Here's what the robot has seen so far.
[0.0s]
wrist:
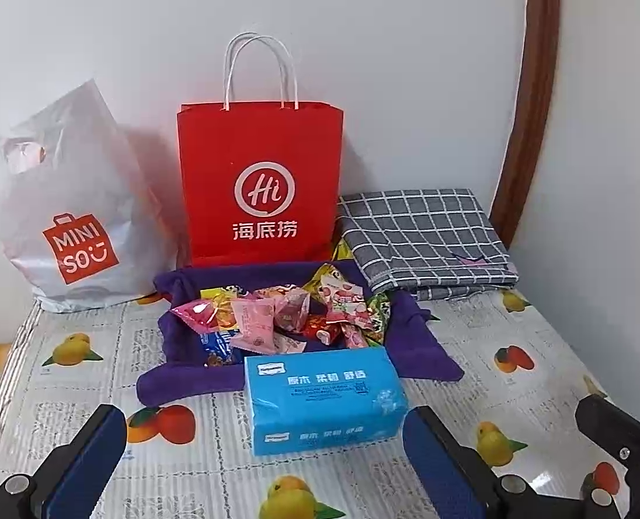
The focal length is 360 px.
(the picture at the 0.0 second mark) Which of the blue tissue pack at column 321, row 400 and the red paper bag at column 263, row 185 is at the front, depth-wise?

the blue tissue pack

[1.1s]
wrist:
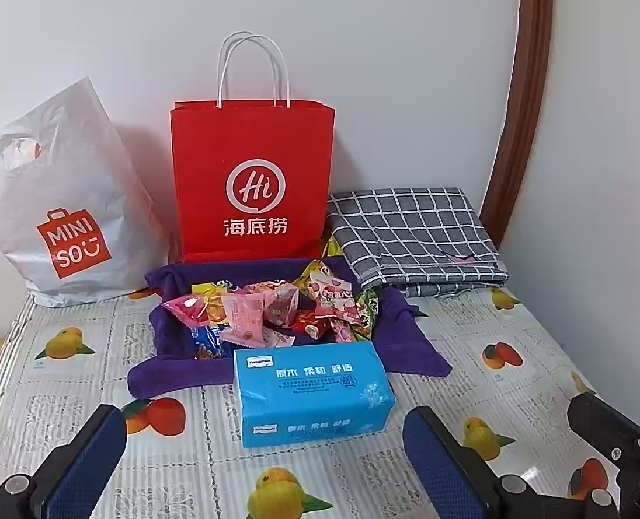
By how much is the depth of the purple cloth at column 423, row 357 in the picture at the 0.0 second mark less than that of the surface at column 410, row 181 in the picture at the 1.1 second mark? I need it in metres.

0.300 metres

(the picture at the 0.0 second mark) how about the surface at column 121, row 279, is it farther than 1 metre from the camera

no

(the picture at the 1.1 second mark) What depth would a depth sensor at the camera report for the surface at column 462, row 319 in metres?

0.549 metres

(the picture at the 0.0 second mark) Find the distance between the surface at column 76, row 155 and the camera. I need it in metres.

0.330 metres

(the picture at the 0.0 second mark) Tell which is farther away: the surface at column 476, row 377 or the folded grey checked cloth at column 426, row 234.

the folded grey checked cloth at column 426, row 234

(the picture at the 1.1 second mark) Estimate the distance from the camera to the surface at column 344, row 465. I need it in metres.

0.312 metres

